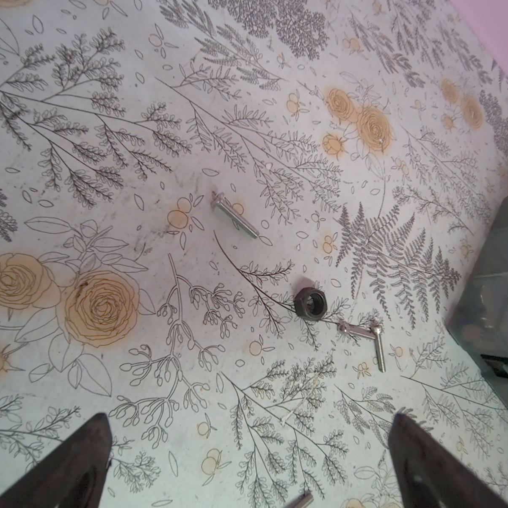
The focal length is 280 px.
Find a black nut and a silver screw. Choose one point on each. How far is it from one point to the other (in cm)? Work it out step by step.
Black nut: pixel (310, 300), depth: about 20.7 cm
Silver screw: pixel (219, 202), depth: about 19.1 cm
Difference in the image plane: about 9.0 cm
Depth difference = 20.7 - 19.1 = 1.6 cm
Total distance = sqrt(difference in the image plane^2 + depth difference^2) = sqrt(9.0^2 + 1.6^2) = 9.1 cm
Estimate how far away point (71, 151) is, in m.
0.161
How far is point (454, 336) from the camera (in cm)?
26.6
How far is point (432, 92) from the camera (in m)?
0.306
